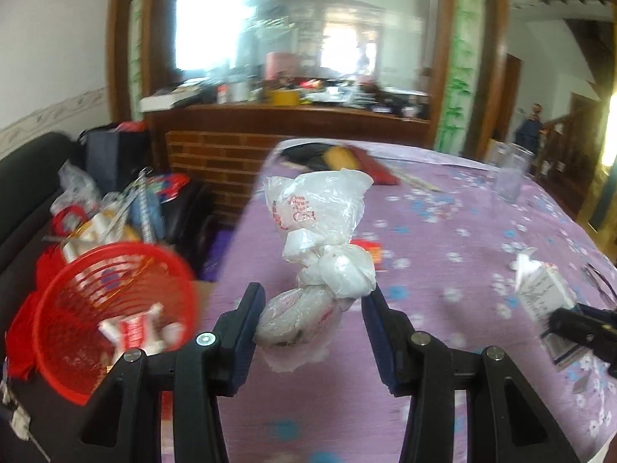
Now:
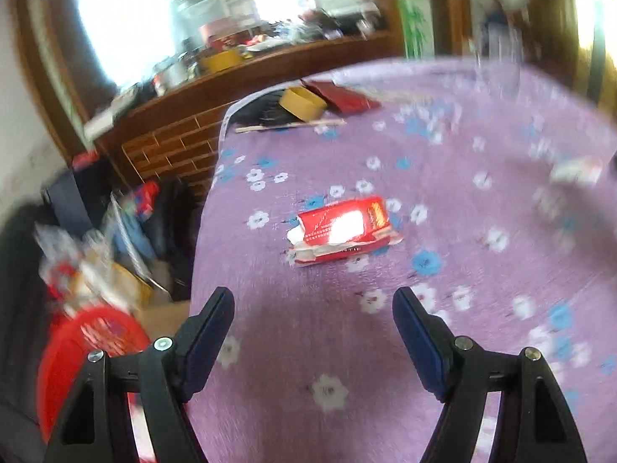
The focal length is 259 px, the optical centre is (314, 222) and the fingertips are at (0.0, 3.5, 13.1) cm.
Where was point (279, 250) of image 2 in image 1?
[294, 263]
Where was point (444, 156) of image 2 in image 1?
[433, 233]
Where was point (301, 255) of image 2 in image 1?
[309, 270]
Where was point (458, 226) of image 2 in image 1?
[427, 279]
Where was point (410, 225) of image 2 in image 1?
[393, 268]
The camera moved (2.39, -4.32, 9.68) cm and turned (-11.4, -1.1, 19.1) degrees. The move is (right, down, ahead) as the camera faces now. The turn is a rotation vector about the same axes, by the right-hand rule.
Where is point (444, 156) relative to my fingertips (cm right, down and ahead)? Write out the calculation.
Match in image 1: (433, 233)
Lens distortion: too large to triangulate
Depth ≈ 28.8 cm
Right of the camera ≈ 16.4 cm
Down from the camera ≈ -8.2 cm
Offset = (right, down, depth) - fingertips = (16.4, -8.2, 28.8) - (0.0, 3.5, 13.1) = (16.4, -11.7, 15.7) cm
Is that point where the fingertips would close? no
